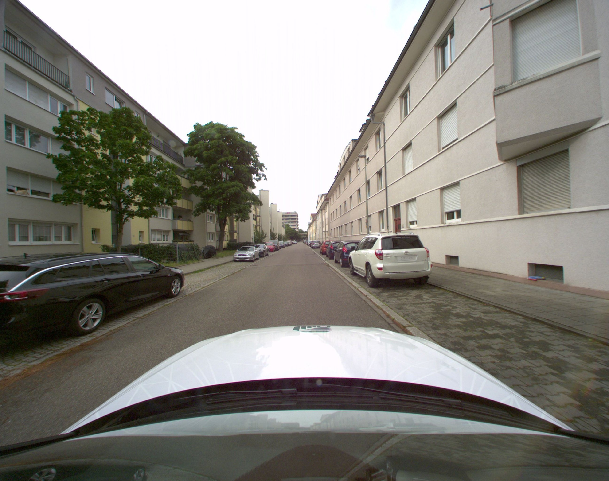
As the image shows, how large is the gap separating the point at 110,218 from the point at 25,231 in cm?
553

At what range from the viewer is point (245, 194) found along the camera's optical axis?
26.3 meters

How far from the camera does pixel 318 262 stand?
51.3ft

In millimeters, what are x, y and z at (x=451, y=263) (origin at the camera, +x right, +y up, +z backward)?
(5873, -968, -9342)

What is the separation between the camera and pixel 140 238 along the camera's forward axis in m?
22.6

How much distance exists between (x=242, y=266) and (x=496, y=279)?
13.6m

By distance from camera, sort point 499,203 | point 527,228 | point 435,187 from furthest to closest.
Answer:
point 435,187 > point 499,203 > point 527,228

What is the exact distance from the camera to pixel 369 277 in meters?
7.18

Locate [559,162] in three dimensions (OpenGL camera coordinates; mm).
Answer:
(5873, 1767, -5331)

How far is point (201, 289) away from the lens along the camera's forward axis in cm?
796

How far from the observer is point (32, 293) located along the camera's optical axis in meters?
3.52

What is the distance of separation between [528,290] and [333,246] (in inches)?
508

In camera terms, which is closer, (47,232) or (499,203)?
(499,203)

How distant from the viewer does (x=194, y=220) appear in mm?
31253

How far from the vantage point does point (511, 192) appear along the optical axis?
6433mm

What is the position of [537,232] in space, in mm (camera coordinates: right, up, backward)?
(5787, 175, -5761)

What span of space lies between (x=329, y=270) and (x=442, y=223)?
5492 millimetres

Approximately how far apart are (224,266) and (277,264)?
3.67 m

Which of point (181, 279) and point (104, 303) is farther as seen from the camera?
point (181, 279)

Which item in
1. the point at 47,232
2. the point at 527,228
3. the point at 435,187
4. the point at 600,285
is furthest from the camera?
the point at 47,232

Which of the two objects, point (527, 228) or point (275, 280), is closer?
point (527, 228)

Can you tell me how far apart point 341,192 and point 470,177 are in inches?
1001

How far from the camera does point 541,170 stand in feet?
18.8
